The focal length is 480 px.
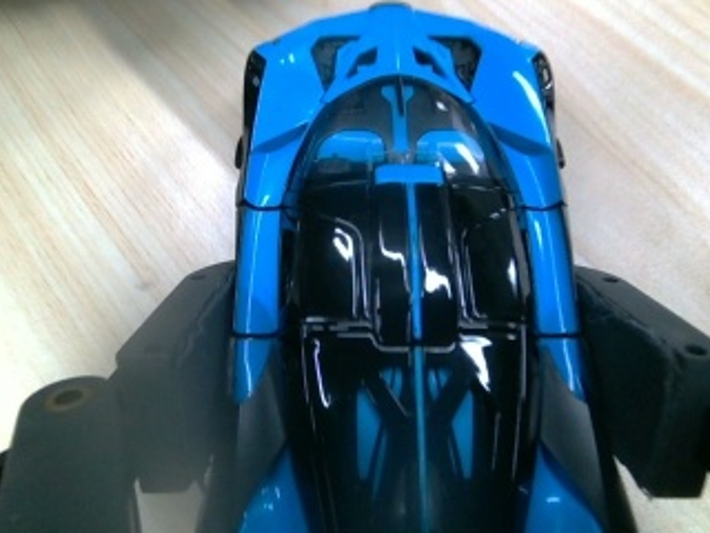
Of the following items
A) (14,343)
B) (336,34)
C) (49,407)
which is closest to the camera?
(49,407)

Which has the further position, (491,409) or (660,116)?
(660,116)

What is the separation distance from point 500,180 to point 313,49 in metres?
0.042

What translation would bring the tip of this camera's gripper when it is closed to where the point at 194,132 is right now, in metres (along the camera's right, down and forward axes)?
(-0.052, -0.042, 0.016)

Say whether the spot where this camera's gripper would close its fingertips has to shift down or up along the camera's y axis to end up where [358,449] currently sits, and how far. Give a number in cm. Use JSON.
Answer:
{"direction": "down", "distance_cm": 1.9}

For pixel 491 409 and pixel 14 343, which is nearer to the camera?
pixel 491 409

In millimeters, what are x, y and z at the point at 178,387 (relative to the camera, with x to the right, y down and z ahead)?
(-23, 16, 63)

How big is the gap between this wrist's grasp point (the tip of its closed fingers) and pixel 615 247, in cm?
5.4

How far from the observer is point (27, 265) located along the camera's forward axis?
0.385 feet

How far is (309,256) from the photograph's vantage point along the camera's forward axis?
0.243ft

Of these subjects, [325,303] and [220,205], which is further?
[220,205]

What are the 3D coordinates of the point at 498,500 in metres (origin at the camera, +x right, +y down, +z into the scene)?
(0.020, 0.032, 0.067)

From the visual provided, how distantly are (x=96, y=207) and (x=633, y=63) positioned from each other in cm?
14.9

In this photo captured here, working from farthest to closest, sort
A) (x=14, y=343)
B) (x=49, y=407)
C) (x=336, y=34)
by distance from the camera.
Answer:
1. (x=14, y=343)
2. (x=336, y=34)
3. (x=49, y=407)

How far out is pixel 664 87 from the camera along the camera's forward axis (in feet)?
0.424

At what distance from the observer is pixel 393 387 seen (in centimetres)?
6.8

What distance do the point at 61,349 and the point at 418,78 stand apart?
0.098 m

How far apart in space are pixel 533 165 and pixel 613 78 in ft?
0.235

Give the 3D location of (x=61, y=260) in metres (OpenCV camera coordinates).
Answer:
(-0.072, -0.001, 0.117)

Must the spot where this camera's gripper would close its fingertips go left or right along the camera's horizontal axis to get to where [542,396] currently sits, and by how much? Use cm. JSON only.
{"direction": "right", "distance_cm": 1.9}

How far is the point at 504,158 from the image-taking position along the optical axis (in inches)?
3.23

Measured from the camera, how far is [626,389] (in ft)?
0.232

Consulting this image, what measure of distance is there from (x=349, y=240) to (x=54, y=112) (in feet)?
0.357

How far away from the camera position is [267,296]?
75mm

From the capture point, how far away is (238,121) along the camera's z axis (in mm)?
129

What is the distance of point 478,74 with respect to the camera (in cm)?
8.6

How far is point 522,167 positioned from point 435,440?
4.7cm
